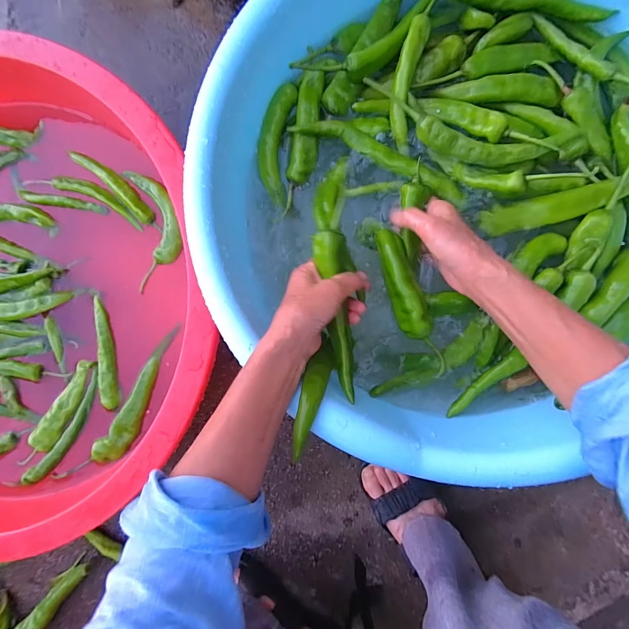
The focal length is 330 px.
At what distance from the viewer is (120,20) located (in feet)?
1.903

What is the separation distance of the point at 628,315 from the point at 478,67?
12.42 inches

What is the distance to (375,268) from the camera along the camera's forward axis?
15.63 inches

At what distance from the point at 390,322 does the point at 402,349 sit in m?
0.036

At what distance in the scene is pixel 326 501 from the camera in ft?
1.820

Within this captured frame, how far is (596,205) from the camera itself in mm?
339

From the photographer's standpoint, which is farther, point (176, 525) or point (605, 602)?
point (605, 602)

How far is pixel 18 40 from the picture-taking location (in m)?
0.433

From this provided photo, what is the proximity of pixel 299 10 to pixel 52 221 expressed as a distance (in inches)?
17.71

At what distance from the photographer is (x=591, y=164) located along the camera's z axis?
0.346 meters

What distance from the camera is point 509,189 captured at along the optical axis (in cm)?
34.3

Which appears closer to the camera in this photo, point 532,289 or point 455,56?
point 532,289

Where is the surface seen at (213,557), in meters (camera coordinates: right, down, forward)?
(-0.065, 0.158, 0.224)

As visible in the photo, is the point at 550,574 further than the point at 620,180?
Yes

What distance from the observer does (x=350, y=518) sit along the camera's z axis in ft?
1.789

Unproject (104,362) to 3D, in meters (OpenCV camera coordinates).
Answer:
(-0.304, 0.070, 0.498)

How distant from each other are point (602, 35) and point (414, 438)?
49.1 centimetres

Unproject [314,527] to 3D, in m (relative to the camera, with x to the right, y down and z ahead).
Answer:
(0.002, 0.348, 0.553)

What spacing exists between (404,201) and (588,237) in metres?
0.194

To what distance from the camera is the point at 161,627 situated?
20.2cm

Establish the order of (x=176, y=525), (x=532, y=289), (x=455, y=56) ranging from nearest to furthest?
(x=176, y=525), (x=532, y=289), (x=455, y=56)

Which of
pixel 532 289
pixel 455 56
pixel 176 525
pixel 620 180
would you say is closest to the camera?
pixel 176 525

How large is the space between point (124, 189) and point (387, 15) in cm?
40.9
